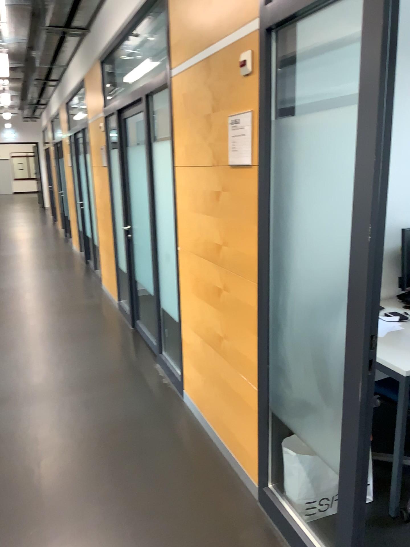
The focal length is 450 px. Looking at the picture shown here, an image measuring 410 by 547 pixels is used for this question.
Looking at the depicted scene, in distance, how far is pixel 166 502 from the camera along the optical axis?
2184mm

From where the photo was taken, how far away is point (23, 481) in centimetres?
236

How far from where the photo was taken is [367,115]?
3.96ft

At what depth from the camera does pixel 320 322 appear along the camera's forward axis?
159 centimetres

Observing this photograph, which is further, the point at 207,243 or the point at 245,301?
the point at 207,243

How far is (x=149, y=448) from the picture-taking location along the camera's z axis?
8.51 ft

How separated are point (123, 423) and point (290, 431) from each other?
124 centimetres

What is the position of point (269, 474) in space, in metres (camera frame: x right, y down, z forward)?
(0.31, 0.97, 2.13)

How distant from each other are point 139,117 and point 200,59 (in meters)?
1.05

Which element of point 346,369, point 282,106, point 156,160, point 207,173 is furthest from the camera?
point 156,160

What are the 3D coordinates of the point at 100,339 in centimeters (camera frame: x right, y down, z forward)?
(-96, 67, 421)

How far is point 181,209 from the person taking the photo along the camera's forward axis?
2.48m

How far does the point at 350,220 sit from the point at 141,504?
170 centimetres

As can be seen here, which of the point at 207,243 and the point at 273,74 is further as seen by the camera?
the point at 207,243

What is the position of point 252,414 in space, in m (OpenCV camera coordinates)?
(0.23, 0.72, 2.22)

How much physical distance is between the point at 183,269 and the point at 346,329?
136 centimetres

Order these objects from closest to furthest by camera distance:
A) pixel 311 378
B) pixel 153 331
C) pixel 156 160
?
pixel 311 378 → pixel 156 160 → pixel 153 331

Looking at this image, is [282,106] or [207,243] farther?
[207,243]

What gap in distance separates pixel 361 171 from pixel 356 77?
3.85 ft

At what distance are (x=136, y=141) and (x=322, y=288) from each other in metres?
2.15

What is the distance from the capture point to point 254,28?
177cm

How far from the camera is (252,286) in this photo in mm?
2076

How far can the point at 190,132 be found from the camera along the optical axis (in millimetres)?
2332
